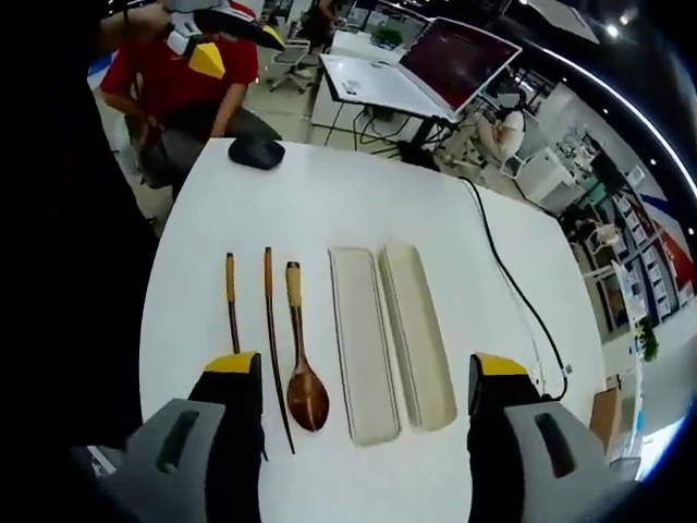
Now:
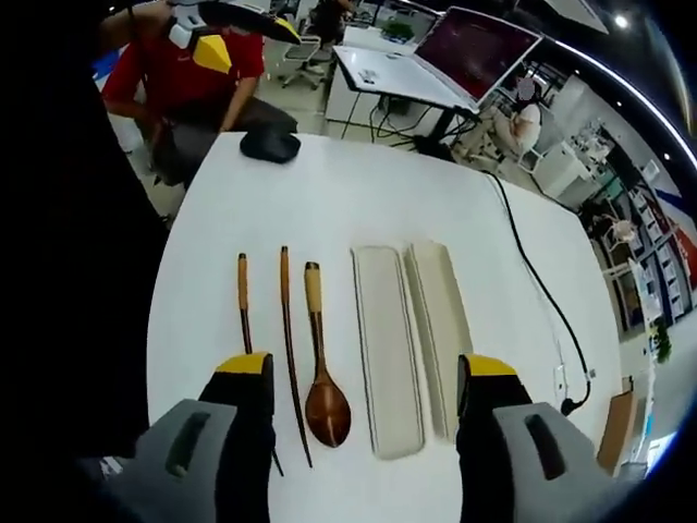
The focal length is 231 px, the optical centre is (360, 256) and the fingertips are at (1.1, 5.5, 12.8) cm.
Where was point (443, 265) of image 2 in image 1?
[415, 267]
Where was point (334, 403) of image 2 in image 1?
[314, 391]
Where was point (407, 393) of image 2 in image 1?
[382, 384]
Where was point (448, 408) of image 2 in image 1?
[420, 398]
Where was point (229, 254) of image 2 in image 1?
[216, 255]
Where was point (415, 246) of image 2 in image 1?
[388, 249]
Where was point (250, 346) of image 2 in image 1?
[237, 338]
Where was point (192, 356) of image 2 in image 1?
[182, 351]
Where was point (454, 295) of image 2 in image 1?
[425, 295]
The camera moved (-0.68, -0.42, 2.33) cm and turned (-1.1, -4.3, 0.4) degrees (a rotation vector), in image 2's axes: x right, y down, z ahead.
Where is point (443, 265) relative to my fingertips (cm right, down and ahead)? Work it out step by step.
In image 1: (415, 267)
Lens distortion: small
With the camera's turn undone = (415, 267) rotated by (1.1, 4.3, -0.4) degrees = (434, 262)
Parallax in x = 434 - 443 = -9 px, too small to triangulate
Depth: about 27.2 cm
Right of the camera: about 10.3 cm
Down from the camera: about 1.1 cm
Offset = (right, down, depth) - fingertips = (10.3, 1.1, 27.2) - (1.1, 5.5, 12.8) = (9.2, -4.4, 14.4) cm
Between the fingers? no
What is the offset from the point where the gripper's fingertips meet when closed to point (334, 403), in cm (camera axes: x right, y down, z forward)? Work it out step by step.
In image 1: (314, 391)
Lens distortion: too large to triangulate
Depth: about 17.0 cm
Right of the camera: about -2.2 cm
Down from the camera: about 12.8 cm
Offset = (right, down, depth) - fingertips = (-2.2, 12.8, 17.0) - (1.1, 5.5, 12.8) = (-3.3, 7.3, 4.2) cm
Between the fingers? no
